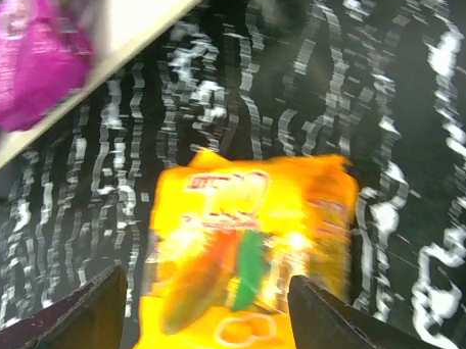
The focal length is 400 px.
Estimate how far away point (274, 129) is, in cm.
31.8
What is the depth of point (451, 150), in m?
0.243
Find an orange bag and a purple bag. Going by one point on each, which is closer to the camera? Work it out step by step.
Orange bag: pixel (242, 226), depth ≈ 24.8 cm
Purple bag: pixel (34, 54), depth ≈ 31.1 cm
Compare the depths: 24.8 < 31.1
Closer: orange bag
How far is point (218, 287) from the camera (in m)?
0.252
